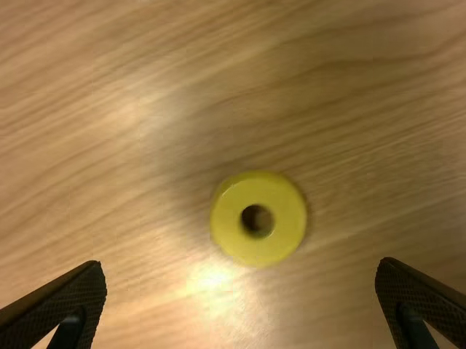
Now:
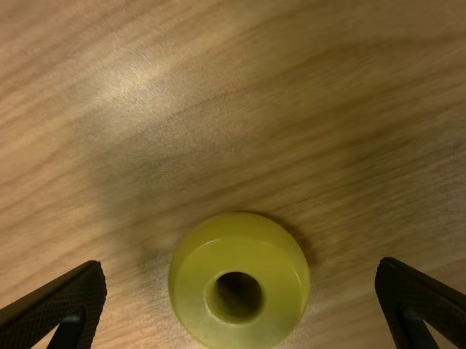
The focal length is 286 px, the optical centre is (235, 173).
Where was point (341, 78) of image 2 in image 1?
[329, 82]
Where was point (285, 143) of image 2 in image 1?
[291, 125]
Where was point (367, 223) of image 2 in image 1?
[347, 183]
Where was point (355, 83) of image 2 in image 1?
[338, 86]
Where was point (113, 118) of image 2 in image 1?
[175, 105]
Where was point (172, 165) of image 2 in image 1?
[213, 138]
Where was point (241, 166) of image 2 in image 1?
[260, 139]
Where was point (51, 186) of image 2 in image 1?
[128, 151]
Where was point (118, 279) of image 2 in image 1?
[169, 220]
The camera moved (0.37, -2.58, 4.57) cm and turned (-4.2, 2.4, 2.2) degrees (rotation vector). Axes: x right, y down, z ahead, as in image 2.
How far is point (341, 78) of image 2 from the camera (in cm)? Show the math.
Match in image 1: (329, 82)
Lens distortion: small
Without the rotation = (329, 82) rotated by (4.2, -2.4, -2.2) degrees = (314, 56)
Shift in x = 314 - 341 = -27 px
Pixels from centre = 314 - 235 = 79 px
Depth = (focal length * move right - pixels from centre * move ahead) / shift = (286 * 0.37 - 79 * 4.57) / (-27) = (105.82 - 361.03) / (-27) = -255.21 / (-27) = 9.5 cm
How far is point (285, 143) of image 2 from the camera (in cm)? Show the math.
Match in image 1: (291, 125)
Lens distortion: small
Without the rotation = (291, 125) rotated by (4.2, -2.4, -2.2) degrees = (277, 102)
Shift in y = 102 - 143 = -41 px
Pixels from centre = 102 - 173 = -71 px
Depth = (focal length * move down - pixels from centre * move ahead) / shift = (286 * (-2.58) - (-71) * 4.57) / (-41) = (-737.88 - (-324.47)) / (-41) = -413.41 / (-41) = 10.1 cm
